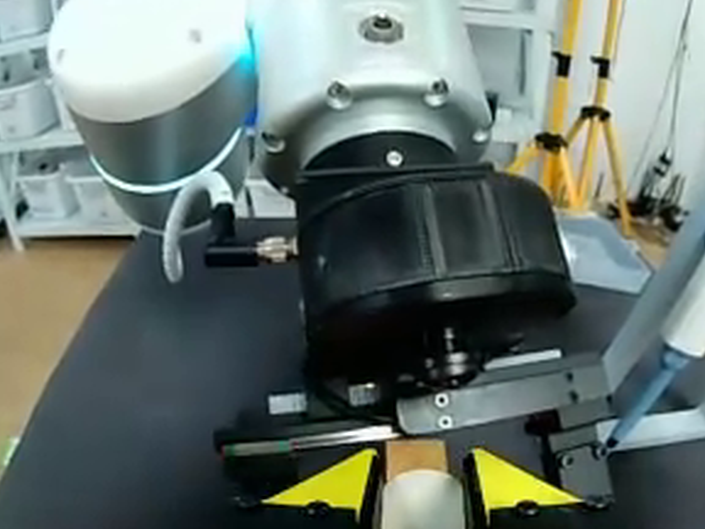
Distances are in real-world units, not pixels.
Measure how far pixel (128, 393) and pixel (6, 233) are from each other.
251.1 centimetres
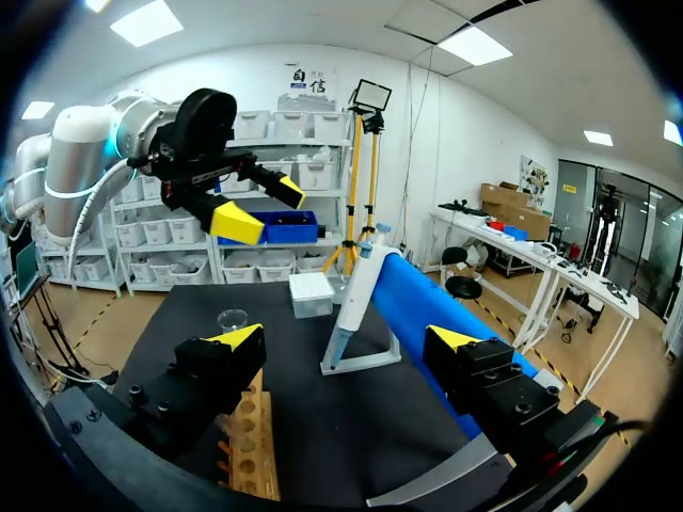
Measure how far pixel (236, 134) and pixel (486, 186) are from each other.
298.7 centimetres
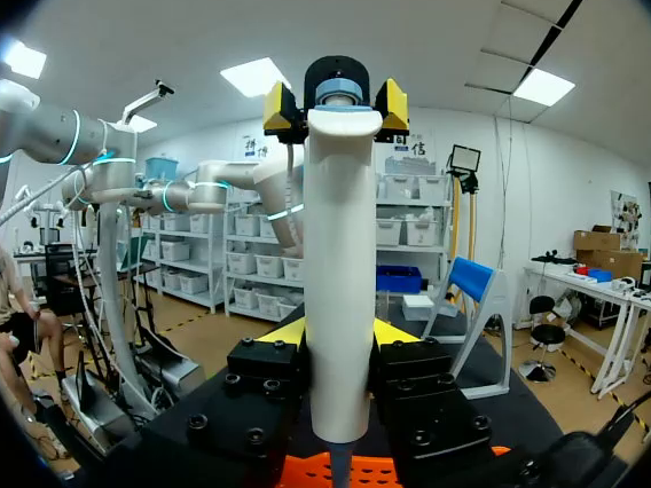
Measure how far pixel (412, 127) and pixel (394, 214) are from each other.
111.7 centimetres
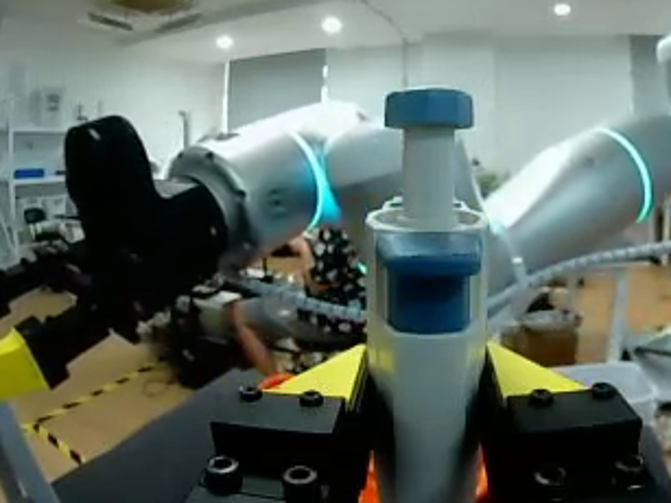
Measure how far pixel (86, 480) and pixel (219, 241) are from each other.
43.2 centimetres
